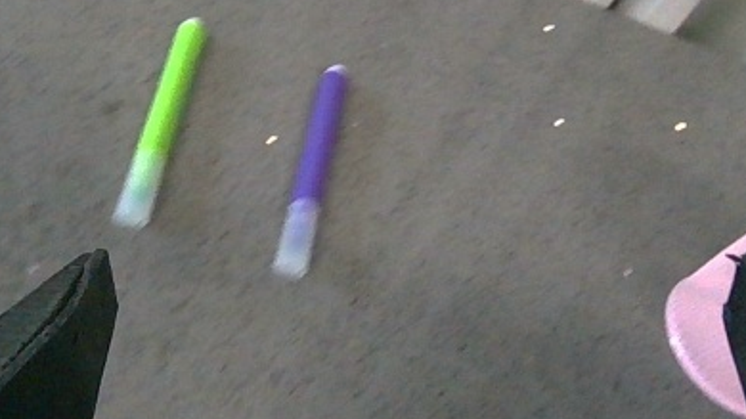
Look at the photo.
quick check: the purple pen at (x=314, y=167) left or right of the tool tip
left

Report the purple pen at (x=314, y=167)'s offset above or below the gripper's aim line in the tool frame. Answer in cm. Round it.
down: 15

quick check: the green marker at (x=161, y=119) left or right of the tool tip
left

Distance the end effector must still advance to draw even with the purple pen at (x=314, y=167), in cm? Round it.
26

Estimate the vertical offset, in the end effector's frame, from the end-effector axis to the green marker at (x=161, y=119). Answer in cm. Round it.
down: 12

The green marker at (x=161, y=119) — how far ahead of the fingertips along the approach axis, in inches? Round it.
10

